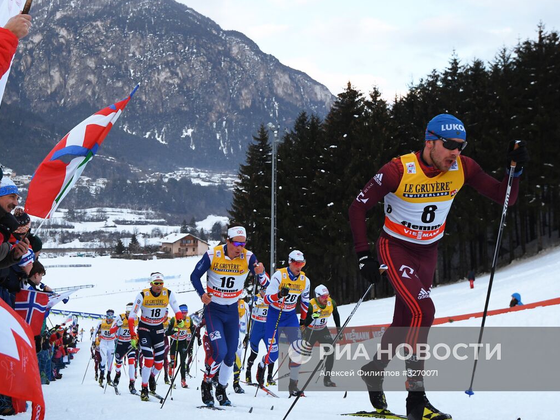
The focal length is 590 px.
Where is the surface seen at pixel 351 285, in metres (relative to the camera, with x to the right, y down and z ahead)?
(4.89, 5.15, 40.24)

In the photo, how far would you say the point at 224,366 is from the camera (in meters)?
8.36

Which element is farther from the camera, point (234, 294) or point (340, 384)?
point (340, 384)

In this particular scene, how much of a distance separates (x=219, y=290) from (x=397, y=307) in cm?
405

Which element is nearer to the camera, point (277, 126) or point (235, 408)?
point (235, 408)

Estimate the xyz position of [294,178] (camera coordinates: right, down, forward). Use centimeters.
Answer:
(96, -202, 3761)

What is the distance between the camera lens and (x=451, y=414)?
19.3 feet

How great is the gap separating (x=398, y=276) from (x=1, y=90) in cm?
416

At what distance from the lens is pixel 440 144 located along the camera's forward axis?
188 inches

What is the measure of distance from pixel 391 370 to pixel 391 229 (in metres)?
4.28

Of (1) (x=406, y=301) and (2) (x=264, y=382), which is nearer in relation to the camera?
(1) (x=406, y=301)

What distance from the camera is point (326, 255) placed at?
116 ft

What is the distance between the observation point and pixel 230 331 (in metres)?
8.55

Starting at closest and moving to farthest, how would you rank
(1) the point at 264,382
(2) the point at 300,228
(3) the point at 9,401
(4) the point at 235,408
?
(3) the point at 9,401, (4) the point at 235,408, (1) the point at 264,382, (2) the point at 300,228

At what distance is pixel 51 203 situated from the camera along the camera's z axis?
24.0ft

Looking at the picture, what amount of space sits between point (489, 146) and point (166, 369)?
26.2 m

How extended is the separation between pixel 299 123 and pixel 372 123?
8353 mm

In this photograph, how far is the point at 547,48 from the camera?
36483mm

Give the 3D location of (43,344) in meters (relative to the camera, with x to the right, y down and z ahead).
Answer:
(-5.12, 2.91, 12.68)

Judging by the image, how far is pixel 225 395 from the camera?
829cm

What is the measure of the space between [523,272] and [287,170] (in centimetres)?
1680

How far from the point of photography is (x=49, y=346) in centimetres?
1876

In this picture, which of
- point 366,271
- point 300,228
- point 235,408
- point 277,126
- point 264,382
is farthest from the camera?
point 300,228
